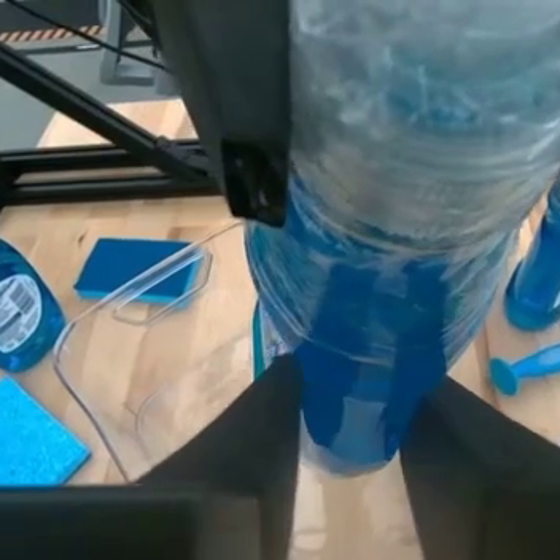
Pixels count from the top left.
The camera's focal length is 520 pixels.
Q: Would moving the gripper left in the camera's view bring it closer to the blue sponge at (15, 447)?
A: Yes
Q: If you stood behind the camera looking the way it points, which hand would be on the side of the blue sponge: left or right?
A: Left
